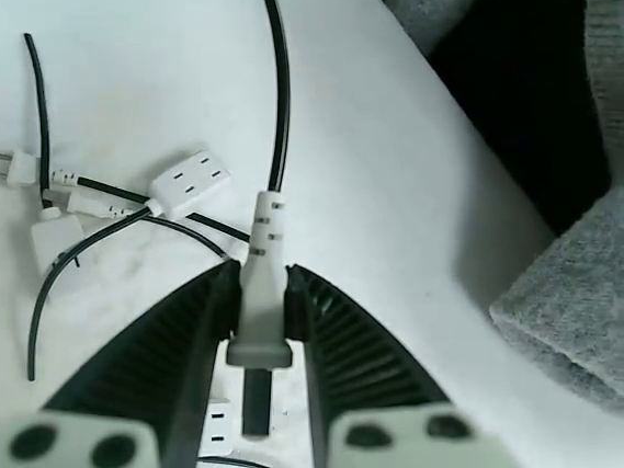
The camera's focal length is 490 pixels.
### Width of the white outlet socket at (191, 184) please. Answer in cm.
About 3.0 cm.

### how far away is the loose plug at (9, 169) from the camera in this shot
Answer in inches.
12.0 in, roughly.

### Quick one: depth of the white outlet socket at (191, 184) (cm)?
Close to 32.8 cm.

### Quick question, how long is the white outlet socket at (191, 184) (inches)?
I make the white outlet socket at (191, 184) about 2.2 in.

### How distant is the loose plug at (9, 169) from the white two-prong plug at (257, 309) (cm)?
24.9 cm or so.

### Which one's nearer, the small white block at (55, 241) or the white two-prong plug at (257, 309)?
The white two-prong plug is nearer the lens.

